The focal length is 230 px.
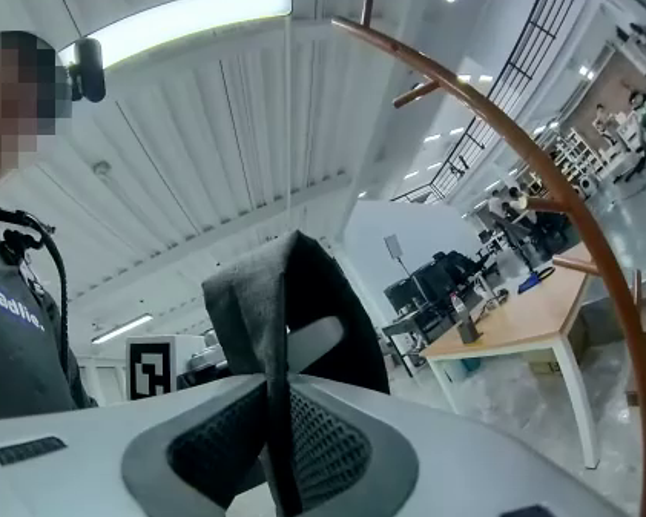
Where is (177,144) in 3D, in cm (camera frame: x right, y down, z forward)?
(-108.7, -89.8, 146.8)

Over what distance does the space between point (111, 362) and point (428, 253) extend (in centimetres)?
665.1

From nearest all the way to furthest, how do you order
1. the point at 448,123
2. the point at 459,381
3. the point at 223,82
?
the point at 223,82 < the point at 459,381 < the point at 448,123

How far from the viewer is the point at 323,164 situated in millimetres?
2737

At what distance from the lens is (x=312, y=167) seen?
2685 millimetres

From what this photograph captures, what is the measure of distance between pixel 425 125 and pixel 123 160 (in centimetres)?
518.0

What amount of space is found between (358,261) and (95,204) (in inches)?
150.29

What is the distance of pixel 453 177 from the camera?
5.642 m

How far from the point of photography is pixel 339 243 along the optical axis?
4.305 metres

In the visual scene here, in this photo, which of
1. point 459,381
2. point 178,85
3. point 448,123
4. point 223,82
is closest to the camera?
point 178,85

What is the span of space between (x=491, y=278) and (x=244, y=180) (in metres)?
5.098

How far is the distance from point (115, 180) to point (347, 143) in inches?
94.84

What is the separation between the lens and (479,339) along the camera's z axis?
108.8cm

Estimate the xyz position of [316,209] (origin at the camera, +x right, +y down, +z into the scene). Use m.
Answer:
(-0.083, -0.738, 3.461)

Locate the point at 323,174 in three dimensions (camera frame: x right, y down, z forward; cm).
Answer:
(1.7, -107.9, 290.2)

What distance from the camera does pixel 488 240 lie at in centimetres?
578.1

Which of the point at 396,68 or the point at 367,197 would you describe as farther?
the point at 367,197

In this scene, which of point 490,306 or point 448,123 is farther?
point 448,123

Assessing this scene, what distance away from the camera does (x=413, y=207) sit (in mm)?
5109

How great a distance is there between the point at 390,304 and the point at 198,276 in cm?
321.9

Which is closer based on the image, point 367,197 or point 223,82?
point 223,82

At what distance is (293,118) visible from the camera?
1.938 m

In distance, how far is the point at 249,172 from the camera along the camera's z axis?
86.20 inches
